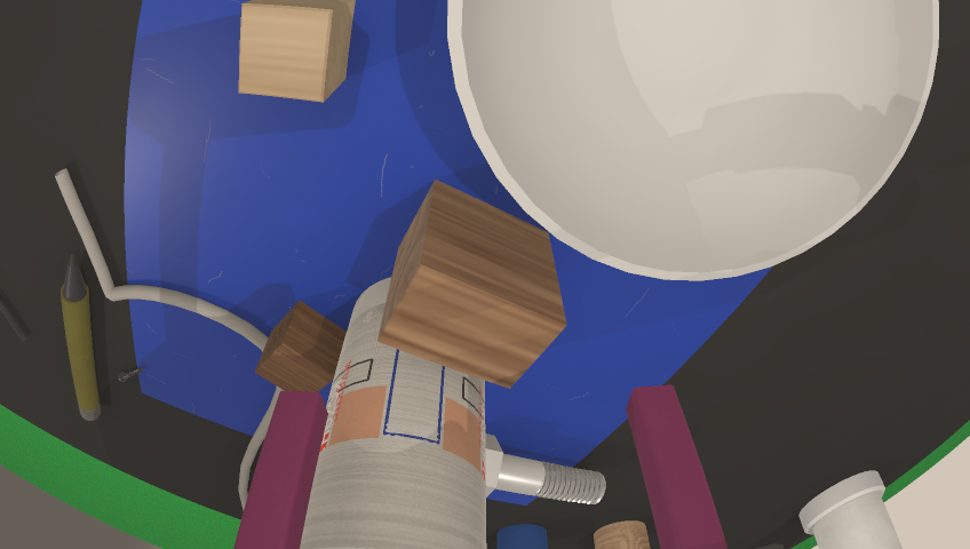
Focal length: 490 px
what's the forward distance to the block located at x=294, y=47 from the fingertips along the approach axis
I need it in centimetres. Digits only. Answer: 4.7
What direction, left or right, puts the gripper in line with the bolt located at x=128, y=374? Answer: left
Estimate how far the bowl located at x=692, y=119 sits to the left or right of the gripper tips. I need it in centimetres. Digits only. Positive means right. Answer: +6.9
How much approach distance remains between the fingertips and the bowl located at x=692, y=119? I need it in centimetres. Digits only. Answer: 6.6
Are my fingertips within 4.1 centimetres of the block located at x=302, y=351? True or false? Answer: False
